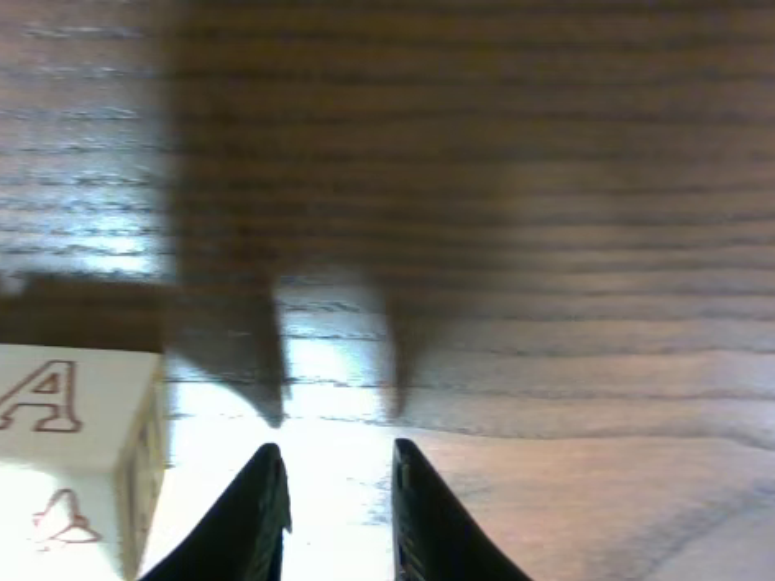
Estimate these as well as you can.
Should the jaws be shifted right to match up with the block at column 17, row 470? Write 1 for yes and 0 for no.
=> 0
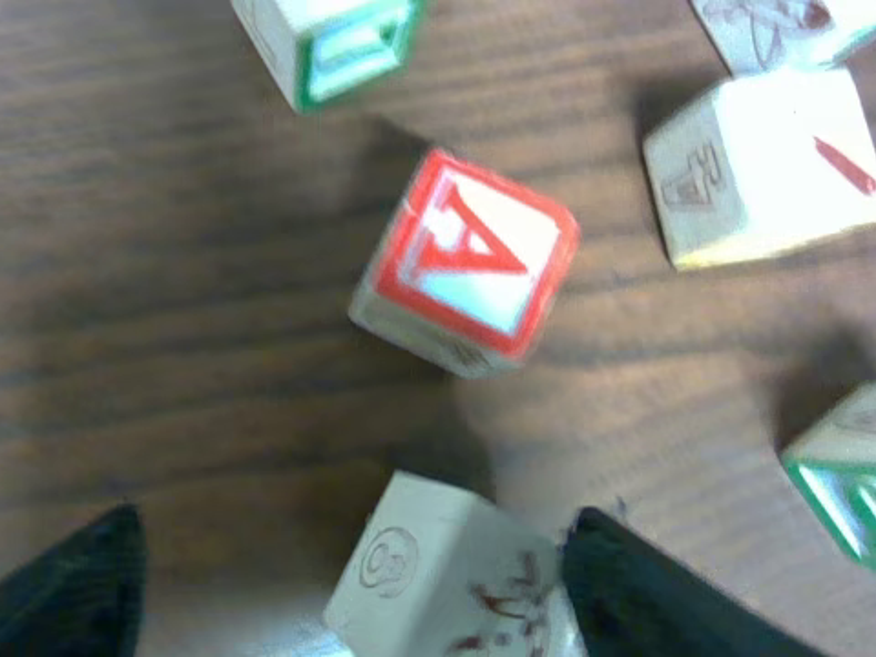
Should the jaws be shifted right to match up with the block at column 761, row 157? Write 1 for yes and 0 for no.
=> 1
